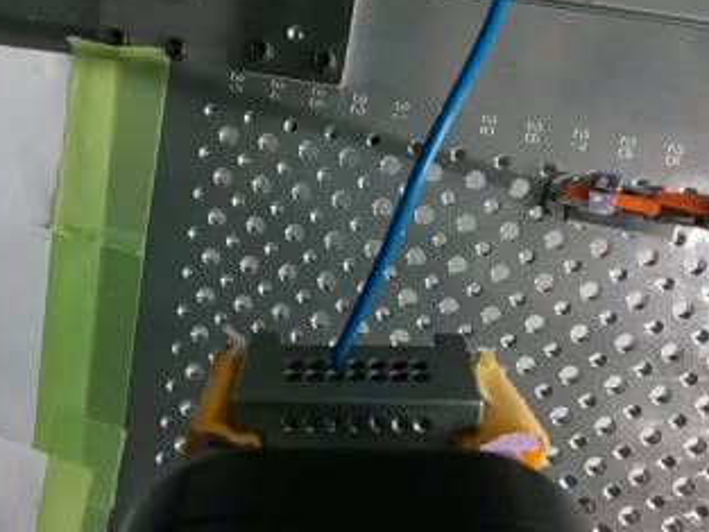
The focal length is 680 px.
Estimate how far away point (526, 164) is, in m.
0.31
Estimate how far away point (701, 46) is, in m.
0.29
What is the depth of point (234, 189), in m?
0.33
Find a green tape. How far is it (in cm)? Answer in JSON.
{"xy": [118, 75], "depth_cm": 33.4}
